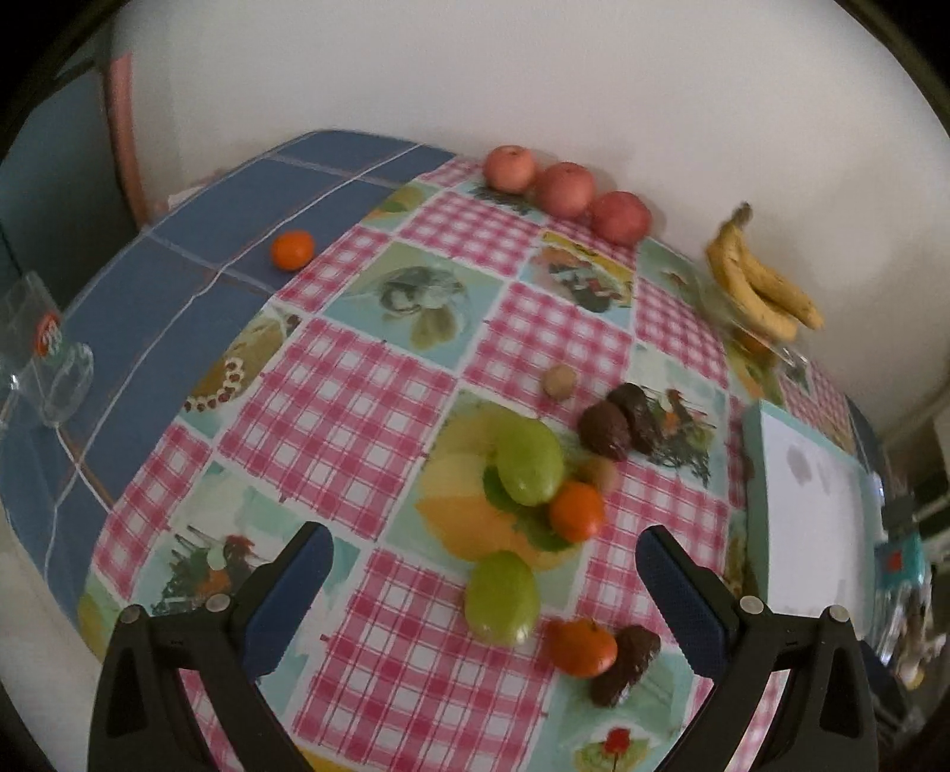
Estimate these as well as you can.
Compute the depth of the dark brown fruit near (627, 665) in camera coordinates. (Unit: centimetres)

15.9 cm

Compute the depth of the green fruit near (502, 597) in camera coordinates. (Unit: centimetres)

16.1 cm

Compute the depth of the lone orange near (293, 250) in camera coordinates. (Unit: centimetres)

25.7 cm

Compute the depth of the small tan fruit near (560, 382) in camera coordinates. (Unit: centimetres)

25.1 cm

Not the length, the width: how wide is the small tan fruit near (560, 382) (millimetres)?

27 mm

